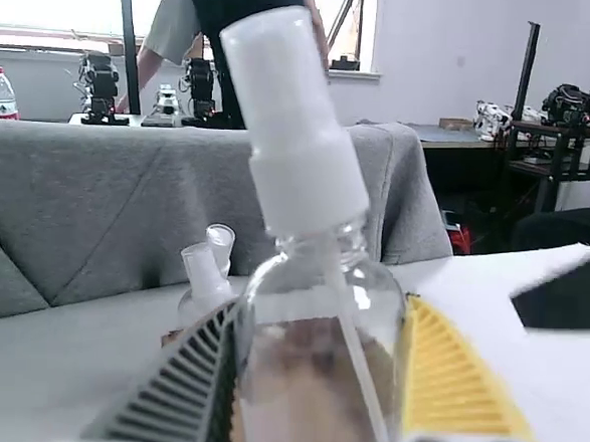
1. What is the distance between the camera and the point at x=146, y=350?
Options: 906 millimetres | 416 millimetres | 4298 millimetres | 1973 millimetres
416 millimetres
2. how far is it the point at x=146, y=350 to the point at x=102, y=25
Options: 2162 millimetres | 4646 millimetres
2162 millimetres
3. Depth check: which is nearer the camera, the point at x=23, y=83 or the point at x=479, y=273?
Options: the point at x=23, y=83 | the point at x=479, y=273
the point at x=479, y=273
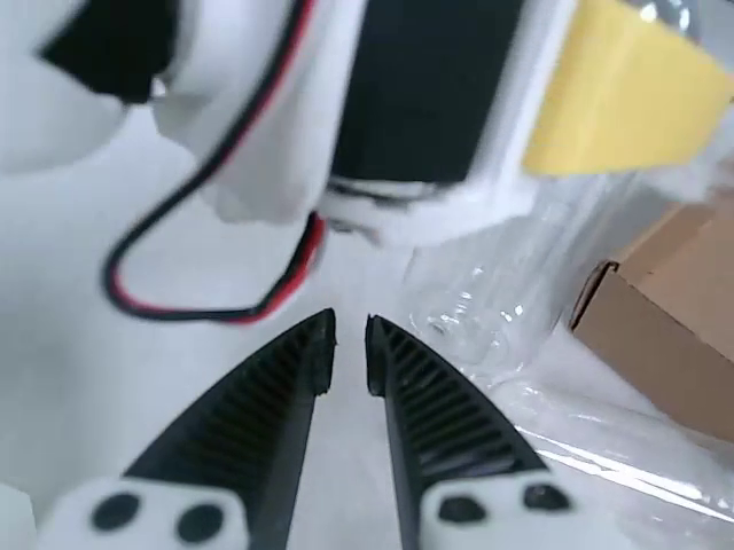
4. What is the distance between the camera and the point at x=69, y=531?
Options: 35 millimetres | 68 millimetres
68 millimetres
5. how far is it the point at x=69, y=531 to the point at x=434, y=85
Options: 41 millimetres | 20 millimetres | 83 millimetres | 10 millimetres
83 millimetres
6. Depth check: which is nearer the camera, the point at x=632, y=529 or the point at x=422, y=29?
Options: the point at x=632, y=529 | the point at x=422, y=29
the point at x=422, y=29
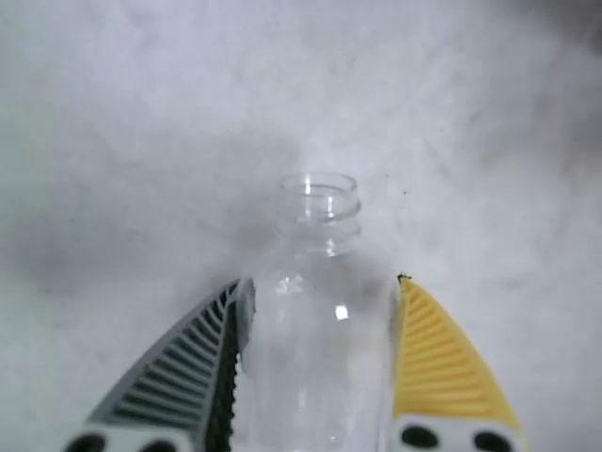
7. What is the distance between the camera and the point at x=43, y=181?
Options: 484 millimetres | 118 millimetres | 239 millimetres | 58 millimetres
118 millimetres
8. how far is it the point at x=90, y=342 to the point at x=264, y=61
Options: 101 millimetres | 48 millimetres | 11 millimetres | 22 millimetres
101 millimetres
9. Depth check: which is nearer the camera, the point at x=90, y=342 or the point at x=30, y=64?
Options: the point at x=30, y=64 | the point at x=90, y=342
the point at x=30, y=64
